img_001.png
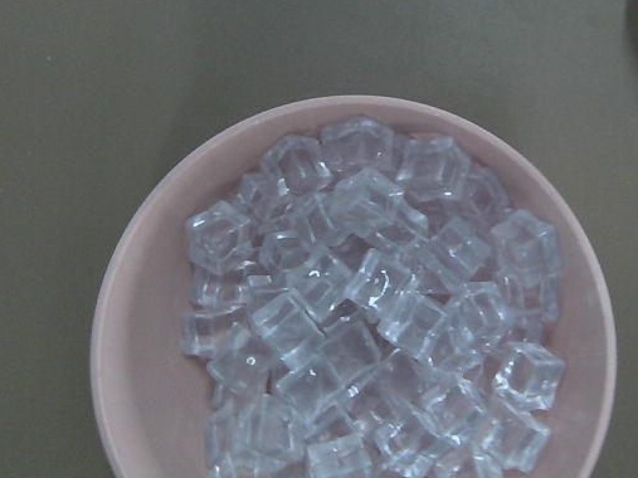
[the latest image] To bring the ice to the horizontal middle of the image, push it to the right.
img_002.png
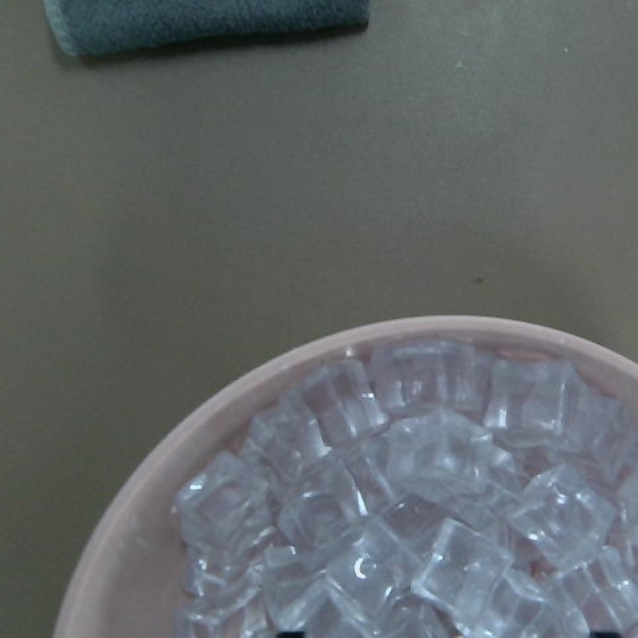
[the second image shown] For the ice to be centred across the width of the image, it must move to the left.
